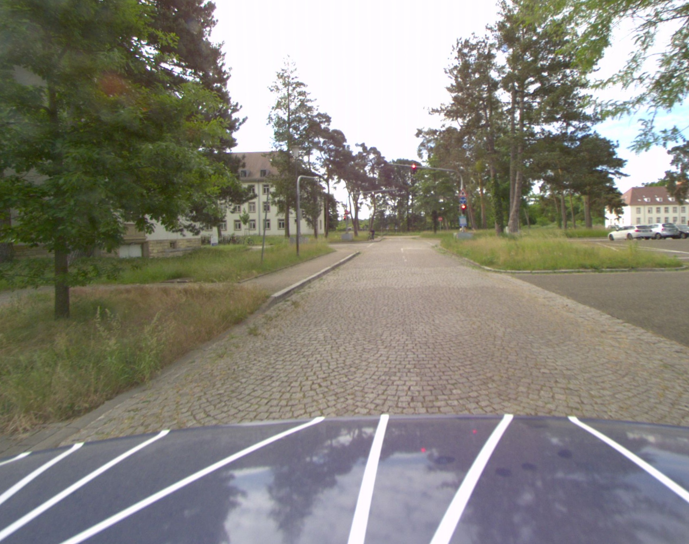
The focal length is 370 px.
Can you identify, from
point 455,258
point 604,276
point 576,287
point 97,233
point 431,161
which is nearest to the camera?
point 97,233

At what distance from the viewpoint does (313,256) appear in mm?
20303

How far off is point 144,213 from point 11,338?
267 centimetres

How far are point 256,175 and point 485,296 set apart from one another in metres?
72.4

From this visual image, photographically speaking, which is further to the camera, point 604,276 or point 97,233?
point 604,276

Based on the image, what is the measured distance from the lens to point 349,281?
1225 centimetres

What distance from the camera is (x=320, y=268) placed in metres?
15.6

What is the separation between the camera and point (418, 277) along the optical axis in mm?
12195

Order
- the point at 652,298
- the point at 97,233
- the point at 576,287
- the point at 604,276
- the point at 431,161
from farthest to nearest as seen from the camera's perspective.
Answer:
the point at 431,161, the point at 604,276, the point at 576,287, the point at 652,298, the point at 97,233

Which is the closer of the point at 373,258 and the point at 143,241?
the point at 143,241

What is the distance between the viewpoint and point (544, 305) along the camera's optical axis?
7676 mm

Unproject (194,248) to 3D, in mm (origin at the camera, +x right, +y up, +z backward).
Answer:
(-12688, 2132, -33240)

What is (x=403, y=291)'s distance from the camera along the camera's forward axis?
981 centimetres

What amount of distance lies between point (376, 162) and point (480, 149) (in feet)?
142

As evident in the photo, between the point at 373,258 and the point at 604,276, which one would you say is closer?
the point at 604,276

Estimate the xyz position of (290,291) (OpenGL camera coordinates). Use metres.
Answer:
(-1.36, -0.48, -10.07)

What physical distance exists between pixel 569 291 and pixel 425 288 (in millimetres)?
3681

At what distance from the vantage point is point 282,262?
15.9 m

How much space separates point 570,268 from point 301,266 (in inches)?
417

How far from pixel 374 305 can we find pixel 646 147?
5.59 m

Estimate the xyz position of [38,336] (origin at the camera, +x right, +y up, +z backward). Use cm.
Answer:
(-437, -90, -601)

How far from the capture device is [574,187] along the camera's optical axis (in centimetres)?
2783

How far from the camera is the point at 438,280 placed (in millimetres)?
11395
